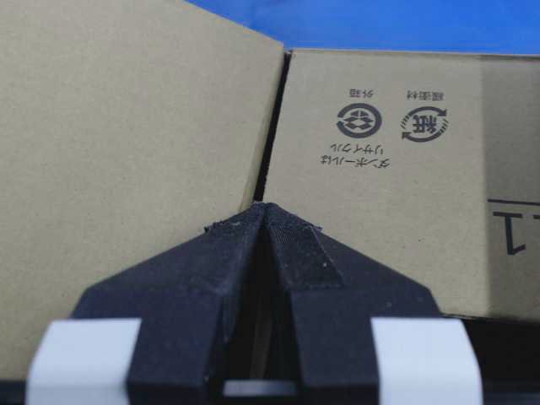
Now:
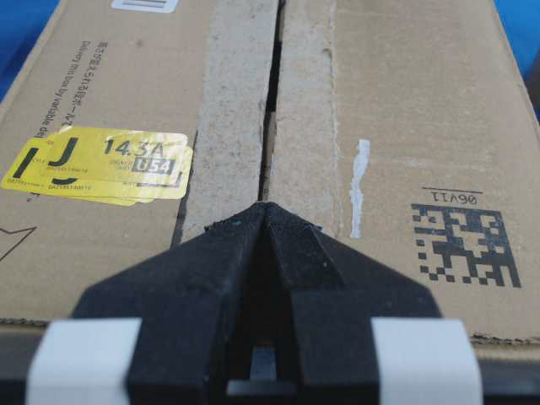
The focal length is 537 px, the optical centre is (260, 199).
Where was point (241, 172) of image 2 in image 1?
out of view
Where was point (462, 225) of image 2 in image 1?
out of view
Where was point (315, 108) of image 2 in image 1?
out of view
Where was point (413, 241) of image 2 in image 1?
out of view
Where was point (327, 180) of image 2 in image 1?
out of view
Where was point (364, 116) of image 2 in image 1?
out of view
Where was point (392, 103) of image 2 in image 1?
out of view
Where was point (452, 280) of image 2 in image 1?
out of view
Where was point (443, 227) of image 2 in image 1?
out of view
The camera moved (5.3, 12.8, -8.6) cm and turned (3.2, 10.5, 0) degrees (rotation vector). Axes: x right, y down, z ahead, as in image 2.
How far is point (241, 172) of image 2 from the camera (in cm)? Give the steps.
Match in image 1: out of view, so can't triangulate
Depth ~ 16.4 cm
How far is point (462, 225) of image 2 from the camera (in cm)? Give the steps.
Match in image 1: out of view, so can't triangulate
Depth ~ 15.8 cm
